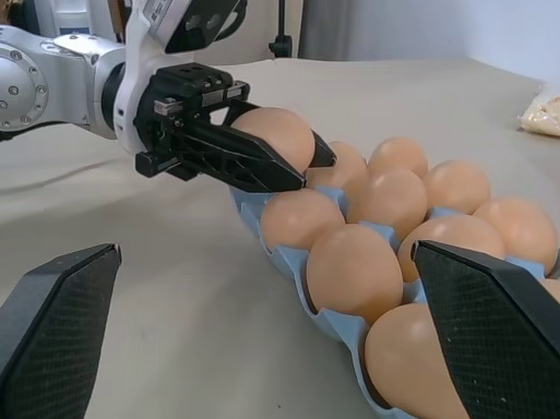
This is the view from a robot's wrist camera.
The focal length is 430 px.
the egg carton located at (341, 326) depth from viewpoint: 17.3 centimetres
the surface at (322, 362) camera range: 20.7 centimetres
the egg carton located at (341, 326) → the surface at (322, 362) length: 4.3 centimetres
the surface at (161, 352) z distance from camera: 20.2 centimetres
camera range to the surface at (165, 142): 24.4 centimetres
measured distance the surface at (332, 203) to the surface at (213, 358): 10.1 centimetres
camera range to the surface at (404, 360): 15.1 centimetres
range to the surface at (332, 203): 23.5 centimetres
